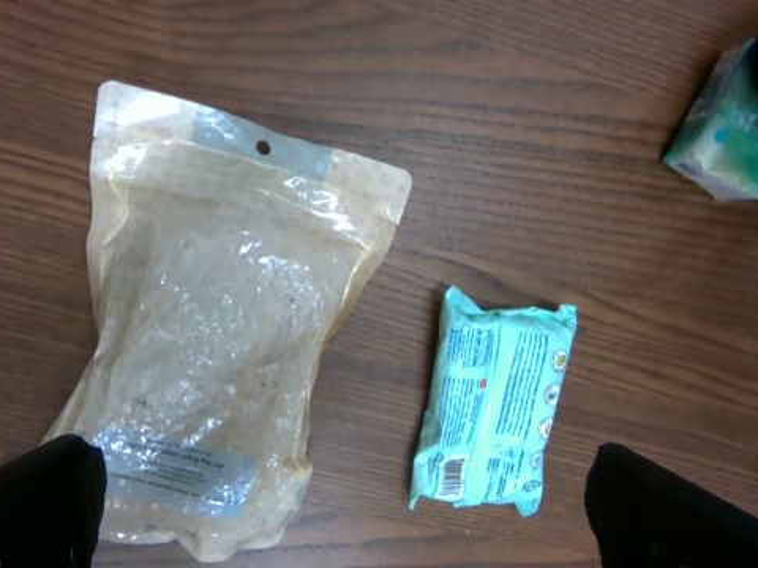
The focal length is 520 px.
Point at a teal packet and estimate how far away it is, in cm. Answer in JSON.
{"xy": [504, 346], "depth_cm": 27.5}
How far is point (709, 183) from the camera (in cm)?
29.7
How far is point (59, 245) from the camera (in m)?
0.268
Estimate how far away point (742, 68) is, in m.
0.282
